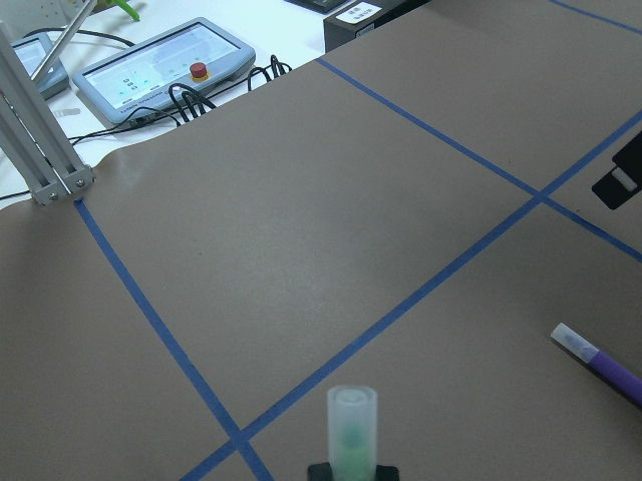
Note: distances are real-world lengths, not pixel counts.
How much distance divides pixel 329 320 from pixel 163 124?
21.10 inches

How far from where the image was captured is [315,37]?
3.104 ft

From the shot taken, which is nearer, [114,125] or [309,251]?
[309,251]

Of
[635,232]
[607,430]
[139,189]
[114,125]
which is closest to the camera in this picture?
[607,430]

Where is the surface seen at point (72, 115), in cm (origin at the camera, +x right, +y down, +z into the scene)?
(-44.9, -23.0, 84.1)

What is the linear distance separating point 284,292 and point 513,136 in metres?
0.348

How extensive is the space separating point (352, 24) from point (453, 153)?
0.369 metres

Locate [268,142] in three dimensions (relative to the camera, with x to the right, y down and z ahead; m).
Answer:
(-0.068, -0.128, 0.598)

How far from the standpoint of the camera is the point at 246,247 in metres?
0.495

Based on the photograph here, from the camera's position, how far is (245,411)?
1.266 ft

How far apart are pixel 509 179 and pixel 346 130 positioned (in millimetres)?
209

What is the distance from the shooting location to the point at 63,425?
0.389 metres

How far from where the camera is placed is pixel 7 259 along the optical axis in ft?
1.663

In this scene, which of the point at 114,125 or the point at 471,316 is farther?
the point at 114,125

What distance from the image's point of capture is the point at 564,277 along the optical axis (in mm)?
445

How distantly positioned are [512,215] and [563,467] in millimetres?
250

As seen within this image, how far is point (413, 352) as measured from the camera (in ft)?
1.341

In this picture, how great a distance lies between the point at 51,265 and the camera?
1.633 ft

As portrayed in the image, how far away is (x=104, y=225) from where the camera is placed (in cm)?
52.8

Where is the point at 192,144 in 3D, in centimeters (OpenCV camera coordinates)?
(-16.8, -12.8, 60.7)

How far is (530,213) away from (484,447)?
0.834 feet

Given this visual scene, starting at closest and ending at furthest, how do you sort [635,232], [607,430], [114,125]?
1. [607,430]
2. [635,232]
3. [114,125]
